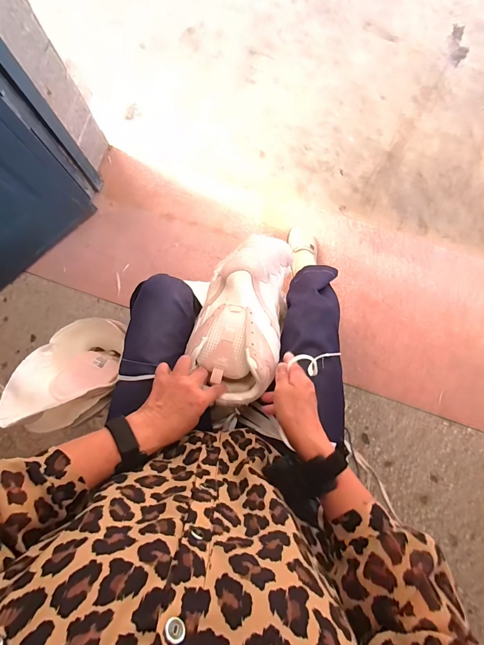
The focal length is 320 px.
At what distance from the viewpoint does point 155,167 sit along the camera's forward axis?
3.447 feet

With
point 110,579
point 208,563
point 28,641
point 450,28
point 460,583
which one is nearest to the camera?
point 28,641

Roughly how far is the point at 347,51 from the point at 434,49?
334 mm

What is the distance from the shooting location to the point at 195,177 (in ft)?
3.424

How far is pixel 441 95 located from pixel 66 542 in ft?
5.333

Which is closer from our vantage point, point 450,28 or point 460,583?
point 460,583

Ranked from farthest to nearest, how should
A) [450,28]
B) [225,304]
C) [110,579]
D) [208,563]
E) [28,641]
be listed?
[450,28], [225,304], [208,563], [110,579], [28,641]

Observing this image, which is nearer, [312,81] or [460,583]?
[460,583]

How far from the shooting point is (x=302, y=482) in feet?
1.246

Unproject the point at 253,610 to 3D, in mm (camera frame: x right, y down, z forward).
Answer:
(7, 183, 202)

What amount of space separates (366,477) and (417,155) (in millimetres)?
1053

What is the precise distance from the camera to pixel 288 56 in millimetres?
1180

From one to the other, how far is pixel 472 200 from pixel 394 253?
36.1cm

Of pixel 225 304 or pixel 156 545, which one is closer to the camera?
pixel 156 545

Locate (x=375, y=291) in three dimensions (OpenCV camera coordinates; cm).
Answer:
(40.8, -9.6, 96.8)

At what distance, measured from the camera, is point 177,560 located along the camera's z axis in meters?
0.225

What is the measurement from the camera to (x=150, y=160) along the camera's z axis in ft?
3.468

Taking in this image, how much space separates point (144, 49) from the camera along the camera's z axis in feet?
3.969

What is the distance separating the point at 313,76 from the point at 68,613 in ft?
4.924

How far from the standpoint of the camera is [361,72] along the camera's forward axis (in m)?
1.177

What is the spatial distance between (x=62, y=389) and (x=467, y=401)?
102.0cm

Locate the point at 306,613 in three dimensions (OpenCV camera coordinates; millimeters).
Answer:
(43, 192, 209)

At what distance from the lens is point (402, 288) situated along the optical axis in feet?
3.175
